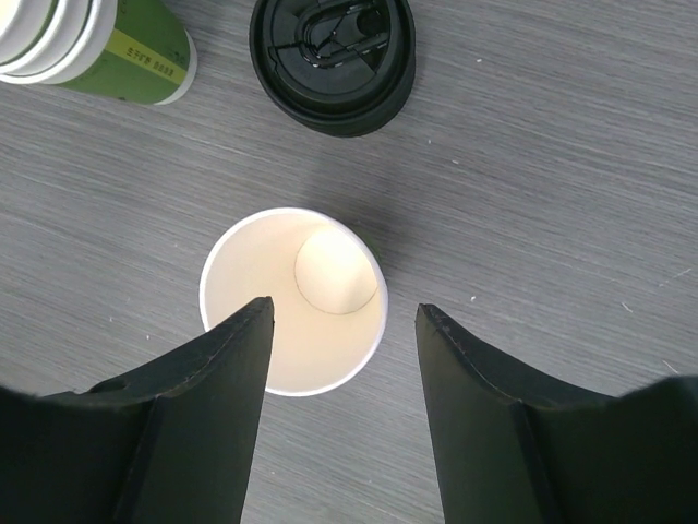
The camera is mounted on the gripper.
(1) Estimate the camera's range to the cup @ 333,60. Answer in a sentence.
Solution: Relative to the camera, the cup @ 333,60 sits at a depth of 21.8 cm.
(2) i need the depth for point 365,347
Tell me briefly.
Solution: From the lens, point 365,347 is about 19.8 cm away.
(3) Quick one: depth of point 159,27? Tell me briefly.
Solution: Judging by eye, point 159,27 is 24.8 cm from the camera.
